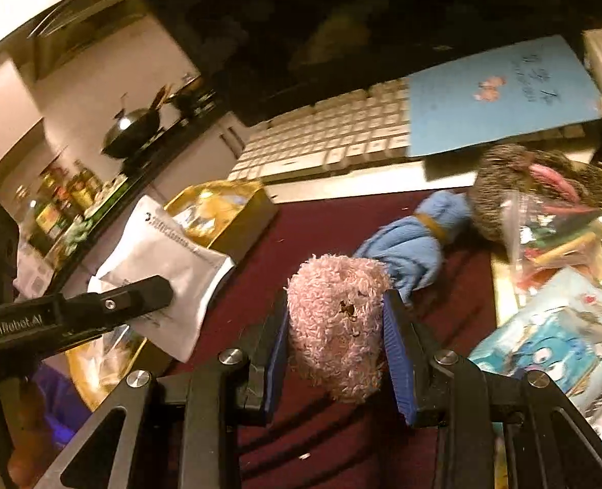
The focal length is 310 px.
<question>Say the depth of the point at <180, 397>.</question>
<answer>71 mm</answer>
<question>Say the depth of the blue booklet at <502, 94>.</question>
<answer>198 mm</answer>
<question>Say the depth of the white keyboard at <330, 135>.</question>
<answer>337 mm</answer>
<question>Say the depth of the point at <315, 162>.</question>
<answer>328 mm</answer>
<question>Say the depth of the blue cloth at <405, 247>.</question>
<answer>171 mm</answer>
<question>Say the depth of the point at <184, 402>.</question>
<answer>69 mm</answer>
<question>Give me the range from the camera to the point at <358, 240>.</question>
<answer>247 mm</answer>
